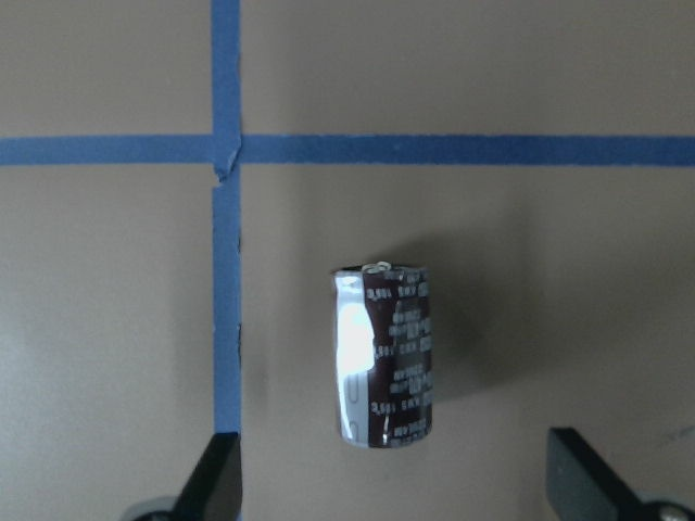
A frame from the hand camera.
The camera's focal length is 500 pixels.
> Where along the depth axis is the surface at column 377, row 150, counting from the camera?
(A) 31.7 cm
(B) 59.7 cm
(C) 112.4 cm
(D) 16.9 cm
D
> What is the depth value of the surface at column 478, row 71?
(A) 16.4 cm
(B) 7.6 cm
A
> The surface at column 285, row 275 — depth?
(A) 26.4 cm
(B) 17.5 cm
B
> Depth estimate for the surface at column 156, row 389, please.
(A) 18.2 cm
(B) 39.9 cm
A
